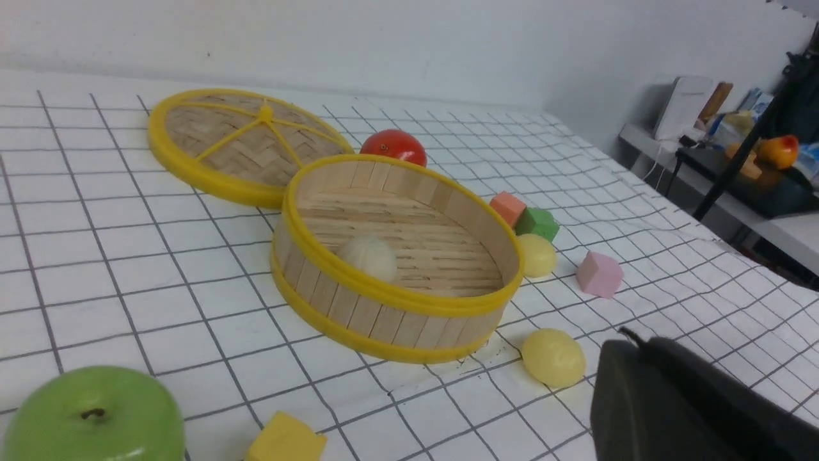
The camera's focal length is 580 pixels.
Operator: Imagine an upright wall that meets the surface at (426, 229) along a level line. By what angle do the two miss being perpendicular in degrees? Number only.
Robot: 6
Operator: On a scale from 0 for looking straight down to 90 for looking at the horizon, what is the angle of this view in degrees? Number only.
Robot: 58
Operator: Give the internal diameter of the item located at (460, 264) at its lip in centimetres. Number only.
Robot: 19.4
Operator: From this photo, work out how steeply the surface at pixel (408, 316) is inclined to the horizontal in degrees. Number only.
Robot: 90
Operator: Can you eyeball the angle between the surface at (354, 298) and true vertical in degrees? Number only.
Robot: 1
